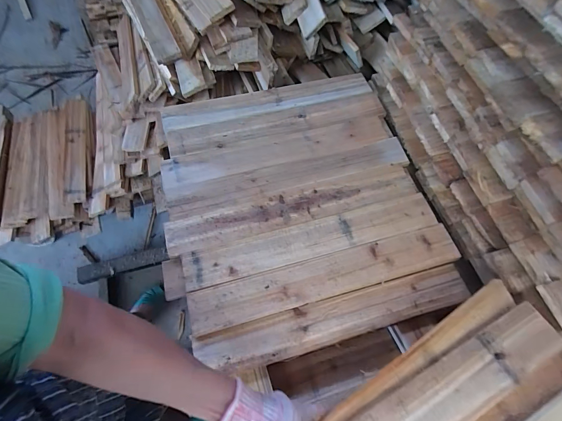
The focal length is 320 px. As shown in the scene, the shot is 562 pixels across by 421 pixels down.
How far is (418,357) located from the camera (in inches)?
17.31

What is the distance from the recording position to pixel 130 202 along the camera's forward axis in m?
1.186

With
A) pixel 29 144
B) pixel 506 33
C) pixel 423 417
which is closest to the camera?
pixel 423 417

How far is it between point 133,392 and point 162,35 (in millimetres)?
963

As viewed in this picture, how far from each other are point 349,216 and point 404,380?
0.291 m

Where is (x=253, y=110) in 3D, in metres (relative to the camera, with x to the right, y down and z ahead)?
(-0.064, -0.229, 0.724)

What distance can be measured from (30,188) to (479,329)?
142.8 cm

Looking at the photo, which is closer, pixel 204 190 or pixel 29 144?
pixel 204 190

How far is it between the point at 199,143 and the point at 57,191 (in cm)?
79.8

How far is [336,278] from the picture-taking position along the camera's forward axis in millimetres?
559

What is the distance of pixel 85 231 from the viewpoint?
1.220 meters

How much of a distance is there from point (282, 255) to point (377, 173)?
269 mm

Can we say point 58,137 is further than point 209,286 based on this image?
Yes

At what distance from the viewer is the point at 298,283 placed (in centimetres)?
55.2

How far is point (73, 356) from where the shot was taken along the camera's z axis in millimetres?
302

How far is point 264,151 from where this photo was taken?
68.3 cm

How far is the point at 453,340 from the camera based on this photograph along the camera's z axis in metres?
0.454

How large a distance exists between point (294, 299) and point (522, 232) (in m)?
0.388

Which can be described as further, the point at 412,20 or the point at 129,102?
the point at 129,102

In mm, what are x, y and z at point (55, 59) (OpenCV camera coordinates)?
(-1468, -981, 2051)

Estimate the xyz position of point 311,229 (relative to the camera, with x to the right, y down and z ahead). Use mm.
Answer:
(58, 36, 602)

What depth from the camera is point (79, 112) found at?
135.7 cm

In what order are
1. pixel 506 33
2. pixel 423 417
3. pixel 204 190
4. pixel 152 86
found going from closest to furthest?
pixel 423 417
pixel 506 33
pixel 204 190
pixel 152 86
